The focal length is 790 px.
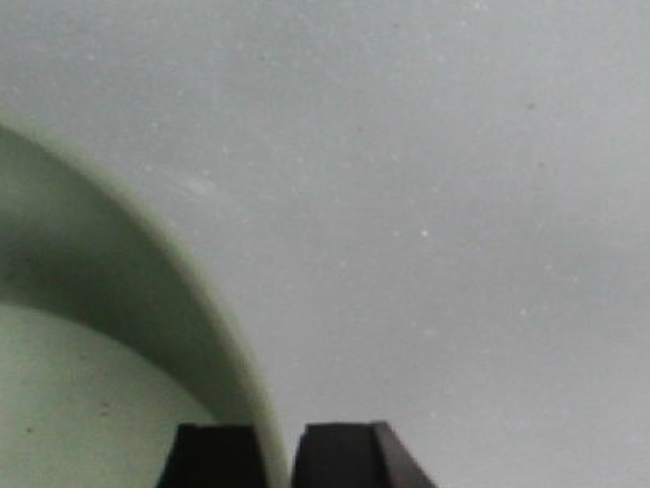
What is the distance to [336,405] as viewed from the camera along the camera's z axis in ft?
0.555

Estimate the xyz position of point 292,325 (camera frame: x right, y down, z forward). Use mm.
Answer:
(-7, 17, 170)

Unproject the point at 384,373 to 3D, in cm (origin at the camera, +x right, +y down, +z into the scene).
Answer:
(1.3, 2.8, 16.9)

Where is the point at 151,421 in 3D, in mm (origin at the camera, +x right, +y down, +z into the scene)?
(-36, 37, 161)

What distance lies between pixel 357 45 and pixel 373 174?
27 mm

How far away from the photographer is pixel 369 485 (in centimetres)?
9.8

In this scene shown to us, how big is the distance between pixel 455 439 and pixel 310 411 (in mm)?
31

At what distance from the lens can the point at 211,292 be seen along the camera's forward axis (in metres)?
0.167

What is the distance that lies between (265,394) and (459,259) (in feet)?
0.165

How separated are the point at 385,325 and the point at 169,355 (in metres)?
0.046

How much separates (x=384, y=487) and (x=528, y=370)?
0.080m

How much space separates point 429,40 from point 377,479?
4.03 inches

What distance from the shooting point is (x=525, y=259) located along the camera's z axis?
6.66 inches

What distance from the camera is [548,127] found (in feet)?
0.556

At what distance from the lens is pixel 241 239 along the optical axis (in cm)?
17.0

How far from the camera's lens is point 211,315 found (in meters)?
0.166

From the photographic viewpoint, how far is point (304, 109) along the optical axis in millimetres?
170

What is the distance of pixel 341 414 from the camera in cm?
16.9
